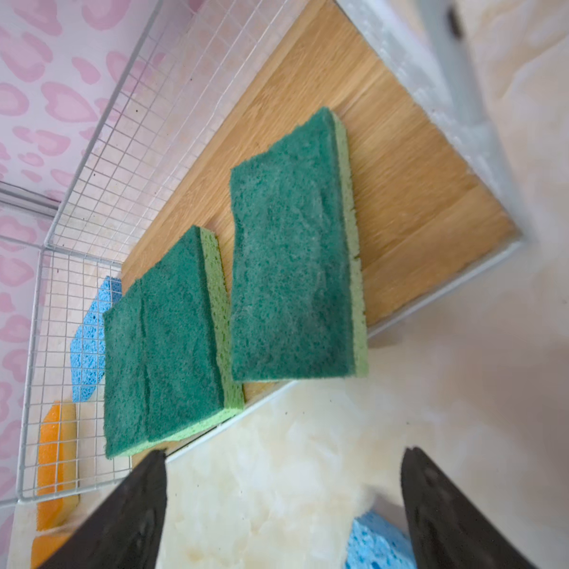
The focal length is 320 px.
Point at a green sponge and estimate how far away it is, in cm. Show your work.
Position in the image: (298, 323)
Edge pixels: (287, 135), (300, 377)
Apparent size = √((300 - 287)² + (377 - 135)²) = 242 px
Physical size ≈ 11.0 cm
Depth = focal length × physical size / apparent size = 320 × 11.0 / 242 = 14.5 cm
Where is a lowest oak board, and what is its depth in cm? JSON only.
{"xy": [431, 220], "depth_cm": 12.6}
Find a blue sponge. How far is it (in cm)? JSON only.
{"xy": [87, 346], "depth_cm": 35.9}
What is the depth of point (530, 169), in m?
0.119
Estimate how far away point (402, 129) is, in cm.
14.0
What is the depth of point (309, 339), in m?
0.133
